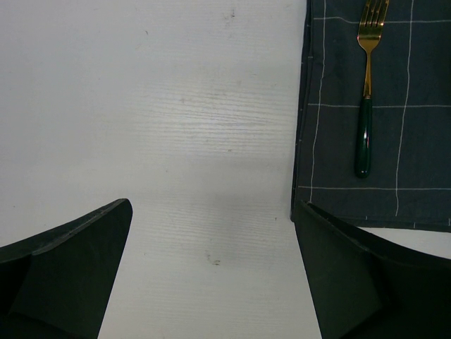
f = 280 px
1. Give me the range from the camera to the fork. (in cm) Format: JSON
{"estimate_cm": 28.0}
2. Must the jaws be moved left so they line up with the fork? Format: JSON
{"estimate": false}
